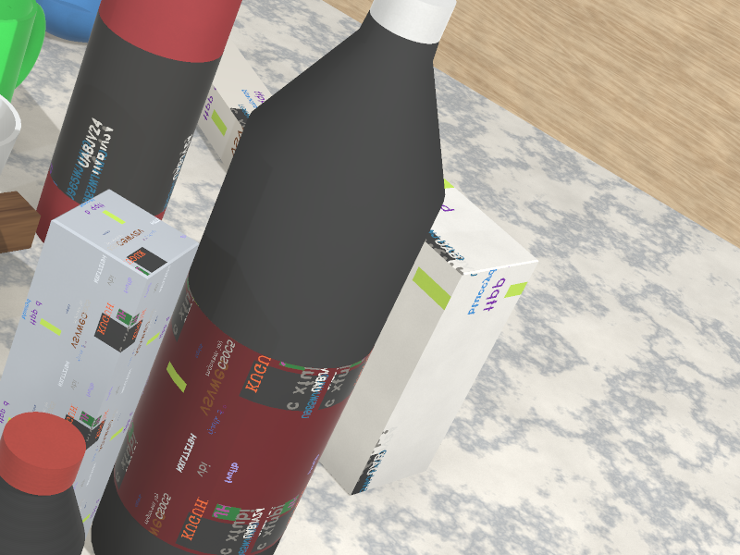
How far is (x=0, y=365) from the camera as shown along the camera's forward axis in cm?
75.2

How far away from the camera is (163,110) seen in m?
0.806

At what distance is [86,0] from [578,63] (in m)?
2.276

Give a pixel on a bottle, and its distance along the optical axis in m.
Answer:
(285,296), 0.562 m

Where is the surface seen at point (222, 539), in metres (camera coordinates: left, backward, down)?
(0.067, -0.631, 0.119)

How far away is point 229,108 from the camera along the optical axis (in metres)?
1.028

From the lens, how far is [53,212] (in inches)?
33.49

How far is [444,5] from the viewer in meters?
0.533

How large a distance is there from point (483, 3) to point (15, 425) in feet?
9.844

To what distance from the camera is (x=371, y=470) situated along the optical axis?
771mm

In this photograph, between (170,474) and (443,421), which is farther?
(443,421)

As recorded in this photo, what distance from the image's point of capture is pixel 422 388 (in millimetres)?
748

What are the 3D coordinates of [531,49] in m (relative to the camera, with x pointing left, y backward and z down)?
(-0.388, -3.350, -0.548)

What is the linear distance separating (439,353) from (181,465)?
6.97 inches

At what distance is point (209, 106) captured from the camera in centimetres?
105.4

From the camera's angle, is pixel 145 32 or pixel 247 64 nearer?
pixel 145 32

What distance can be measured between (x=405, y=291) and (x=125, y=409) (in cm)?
19.6

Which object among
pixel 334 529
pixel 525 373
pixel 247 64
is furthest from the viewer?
pixel 247 64
